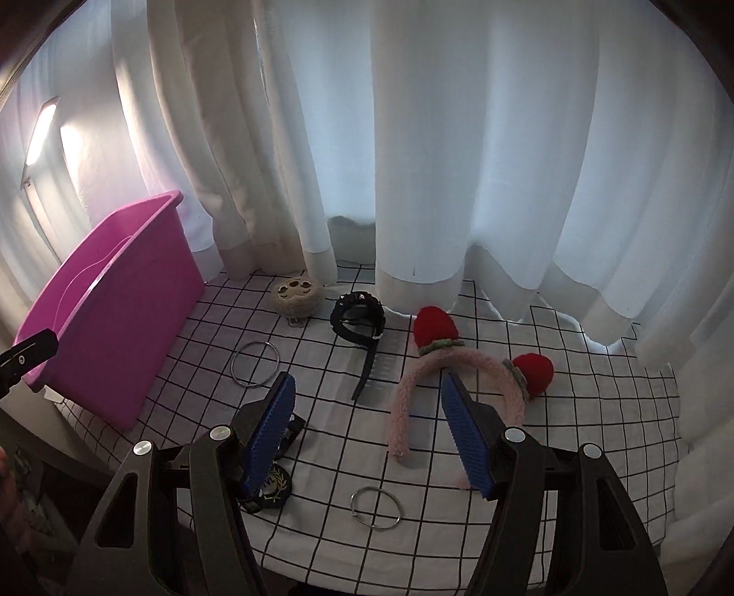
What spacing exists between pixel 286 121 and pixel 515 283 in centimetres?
33.8

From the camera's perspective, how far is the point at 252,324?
0.400 meters

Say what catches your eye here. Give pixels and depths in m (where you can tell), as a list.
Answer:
- metal ring (255, 365)
- black watch (363, 328)
- white curtain (459, 138): 0.213 m

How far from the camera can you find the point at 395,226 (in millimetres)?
294

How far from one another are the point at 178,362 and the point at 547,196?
538 millimetres

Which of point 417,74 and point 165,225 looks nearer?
point 417,74

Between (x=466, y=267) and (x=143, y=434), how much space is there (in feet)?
1.795

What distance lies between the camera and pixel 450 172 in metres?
0.236

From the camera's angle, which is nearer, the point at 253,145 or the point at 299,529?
the point at 299,529

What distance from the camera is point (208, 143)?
29.3 centimetres

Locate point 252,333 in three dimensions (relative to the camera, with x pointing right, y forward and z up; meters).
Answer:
(-0.169, 0.390, -0.031)

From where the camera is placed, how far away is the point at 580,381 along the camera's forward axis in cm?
30.2

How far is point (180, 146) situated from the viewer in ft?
0.914

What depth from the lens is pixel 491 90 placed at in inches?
8.26

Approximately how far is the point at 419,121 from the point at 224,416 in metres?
0.386

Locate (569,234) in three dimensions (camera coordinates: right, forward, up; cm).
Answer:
(27.3, 30.0, 10.6)

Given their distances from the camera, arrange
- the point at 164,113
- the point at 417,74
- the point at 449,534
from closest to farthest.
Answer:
the point at 417,74 → the point at 449,534 → the point at 164,113

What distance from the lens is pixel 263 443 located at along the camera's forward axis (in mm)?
78
